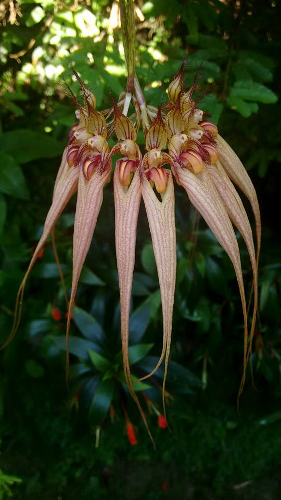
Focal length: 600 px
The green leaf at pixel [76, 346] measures 0.8 inches across.
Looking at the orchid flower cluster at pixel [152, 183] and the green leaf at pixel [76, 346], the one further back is the green leaf.
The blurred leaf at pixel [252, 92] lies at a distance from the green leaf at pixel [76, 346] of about 13.8 inches.
